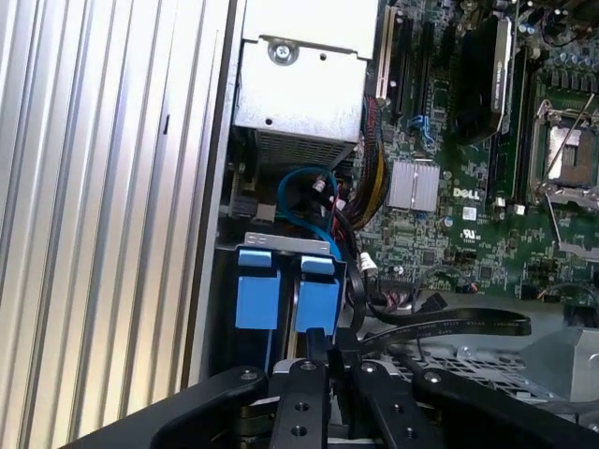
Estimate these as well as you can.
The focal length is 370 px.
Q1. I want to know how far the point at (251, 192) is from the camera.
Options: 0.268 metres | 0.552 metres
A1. 0.268 metres

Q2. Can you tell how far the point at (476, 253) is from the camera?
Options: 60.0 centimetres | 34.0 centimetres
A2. 34.0 centimetres

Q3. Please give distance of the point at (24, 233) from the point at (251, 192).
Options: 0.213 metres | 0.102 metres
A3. 0.213 metres

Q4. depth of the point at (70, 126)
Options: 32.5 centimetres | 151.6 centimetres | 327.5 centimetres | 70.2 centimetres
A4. 32.5 centimetres

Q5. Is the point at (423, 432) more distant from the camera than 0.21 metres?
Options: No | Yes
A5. No

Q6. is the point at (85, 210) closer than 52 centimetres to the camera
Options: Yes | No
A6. Yes

